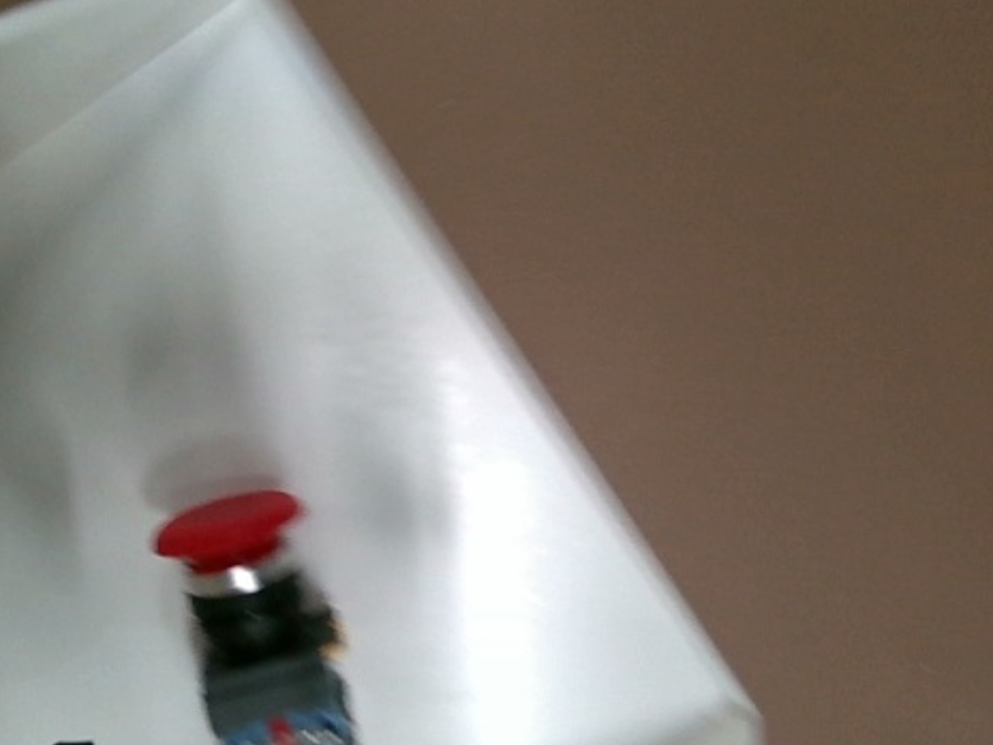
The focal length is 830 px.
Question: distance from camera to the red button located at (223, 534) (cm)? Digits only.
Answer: 23.9

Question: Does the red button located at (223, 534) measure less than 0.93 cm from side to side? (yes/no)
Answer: no

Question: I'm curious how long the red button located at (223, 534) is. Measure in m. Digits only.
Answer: 0.043

